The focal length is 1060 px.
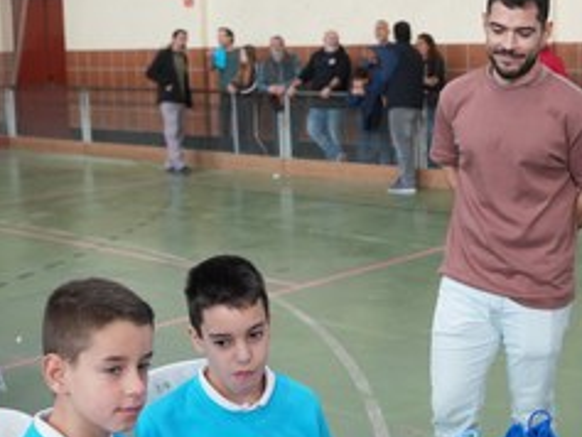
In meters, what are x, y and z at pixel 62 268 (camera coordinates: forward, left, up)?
(7.62, 1.55, -0.34)

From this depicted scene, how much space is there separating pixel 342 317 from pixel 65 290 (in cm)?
397

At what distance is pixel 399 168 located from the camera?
10.7 metres

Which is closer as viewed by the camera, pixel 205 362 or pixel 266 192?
pixel 205 362

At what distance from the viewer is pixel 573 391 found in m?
4.56

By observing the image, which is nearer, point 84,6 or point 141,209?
point 141,209

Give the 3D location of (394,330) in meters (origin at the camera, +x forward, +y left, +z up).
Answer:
(5.68, -0.56, -0.60)

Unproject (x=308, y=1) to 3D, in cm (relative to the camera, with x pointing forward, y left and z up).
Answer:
(1321, -22, 271)

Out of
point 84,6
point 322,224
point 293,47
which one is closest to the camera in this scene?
point 322,224

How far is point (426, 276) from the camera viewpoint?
22.7 ft

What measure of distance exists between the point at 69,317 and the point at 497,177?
4.35 feet

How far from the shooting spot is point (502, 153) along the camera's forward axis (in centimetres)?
286

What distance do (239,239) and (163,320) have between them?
95.5 inches

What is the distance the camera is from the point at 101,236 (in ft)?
28.8

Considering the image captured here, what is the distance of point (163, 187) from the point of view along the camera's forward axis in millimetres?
11700

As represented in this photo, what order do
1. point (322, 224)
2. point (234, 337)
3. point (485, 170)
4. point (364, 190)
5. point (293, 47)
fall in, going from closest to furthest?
point (234, 337) < point (485, 170) < point (322, 224) < point (364, 190) < point (293, 47)

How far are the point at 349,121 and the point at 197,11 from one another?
3.87 meters

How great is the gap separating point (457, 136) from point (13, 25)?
138 centimetres

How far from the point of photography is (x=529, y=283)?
2843 millimetres

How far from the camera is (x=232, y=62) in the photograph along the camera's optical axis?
13424mm

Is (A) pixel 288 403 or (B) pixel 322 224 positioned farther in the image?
(B) pixel 322 224

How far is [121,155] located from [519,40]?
12553 millimetres

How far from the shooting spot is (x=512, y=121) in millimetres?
2849
